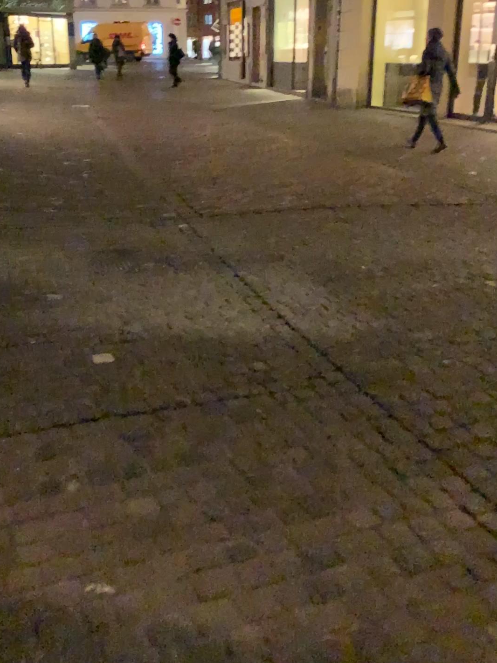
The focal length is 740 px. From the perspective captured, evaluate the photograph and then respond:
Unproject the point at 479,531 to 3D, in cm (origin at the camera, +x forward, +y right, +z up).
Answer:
(214, 66, -57)

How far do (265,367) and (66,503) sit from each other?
3.94 ft

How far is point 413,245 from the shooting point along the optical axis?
4931 mm

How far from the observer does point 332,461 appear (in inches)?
97.6

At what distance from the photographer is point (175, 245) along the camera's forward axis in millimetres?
4920

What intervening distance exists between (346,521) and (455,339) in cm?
155

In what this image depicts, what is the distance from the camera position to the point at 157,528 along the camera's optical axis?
211 cm

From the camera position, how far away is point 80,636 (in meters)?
1.72

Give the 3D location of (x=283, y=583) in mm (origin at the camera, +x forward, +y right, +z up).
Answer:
(1906, 89, -640)

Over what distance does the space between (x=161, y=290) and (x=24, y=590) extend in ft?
7.89

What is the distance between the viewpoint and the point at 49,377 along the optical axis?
3019mm

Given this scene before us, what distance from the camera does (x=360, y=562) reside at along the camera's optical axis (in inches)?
78.6

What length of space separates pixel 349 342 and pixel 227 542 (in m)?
1.56

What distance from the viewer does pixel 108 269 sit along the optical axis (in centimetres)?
442

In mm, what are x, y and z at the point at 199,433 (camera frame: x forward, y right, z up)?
(2640, -173, -362)

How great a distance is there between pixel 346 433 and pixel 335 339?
2.85 ft

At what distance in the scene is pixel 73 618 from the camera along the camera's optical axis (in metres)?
1.77
